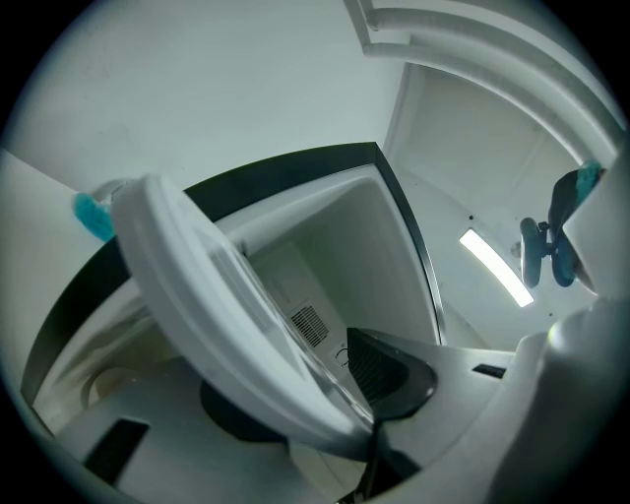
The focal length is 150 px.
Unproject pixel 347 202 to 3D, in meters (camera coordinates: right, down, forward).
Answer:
(0.028, -0.046, 0.131)

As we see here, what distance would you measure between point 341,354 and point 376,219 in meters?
0.32

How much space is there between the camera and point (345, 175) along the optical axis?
0.09 metres

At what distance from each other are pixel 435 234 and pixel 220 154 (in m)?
2.58

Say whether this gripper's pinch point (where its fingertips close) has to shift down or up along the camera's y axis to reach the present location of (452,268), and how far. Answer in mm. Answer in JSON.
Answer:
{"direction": "down", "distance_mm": 194}

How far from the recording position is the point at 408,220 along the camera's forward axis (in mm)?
116

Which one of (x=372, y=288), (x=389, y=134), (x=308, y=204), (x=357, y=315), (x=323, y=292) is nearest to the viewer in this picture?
(x=308, y=204)

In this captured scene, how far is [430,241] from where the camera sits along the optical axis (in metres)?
2.00

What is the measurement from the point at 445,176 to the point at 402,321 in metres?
2.12

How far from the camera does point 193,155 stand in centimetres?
36.8

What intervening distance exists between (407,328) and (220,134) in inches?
28.33

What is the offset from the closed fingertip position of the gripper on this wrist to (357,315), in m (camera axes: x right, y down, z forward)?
(0.065, 0.060, 0.140)

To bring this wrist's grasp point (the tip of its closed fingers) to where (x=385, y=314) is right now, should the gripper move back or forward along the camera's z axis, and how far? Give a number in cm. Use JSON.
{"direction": "forward", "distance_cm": 7.3}

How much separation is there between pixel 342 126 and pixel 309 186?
3.219 ft

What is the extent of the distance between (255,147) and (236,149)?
0.08m

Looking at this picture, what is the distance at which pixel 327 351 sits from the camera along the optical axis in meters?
0.29

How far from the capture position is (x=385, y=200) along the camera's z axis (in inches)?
4.40

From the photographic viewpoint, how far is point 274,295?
0.26 metres

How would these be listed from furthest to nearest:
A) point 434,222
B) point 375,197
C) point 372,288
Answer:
1. point 434,222
2. point 372,288
3. point 375,197

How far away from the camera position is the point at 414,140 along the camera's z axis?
141.5 cm

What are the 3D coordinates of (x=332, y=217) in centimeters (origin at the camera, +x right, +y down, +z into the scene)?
(1.7, -4.0, 16.5)

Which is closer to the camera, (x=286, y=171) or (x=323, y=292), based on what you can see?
(x=286, y=171)

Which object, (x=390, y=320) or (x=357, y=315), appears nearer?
(x=390, y=320)

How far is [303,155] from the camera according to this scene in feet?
0.25

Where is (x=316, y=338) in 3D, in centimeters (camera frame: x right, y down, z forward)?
(-0.1, 17.9, 28.5)

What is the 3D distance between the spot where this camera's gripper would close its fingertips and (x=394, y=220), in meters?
0.10

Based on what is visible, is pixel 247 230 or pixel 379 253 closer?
pixel 247 230
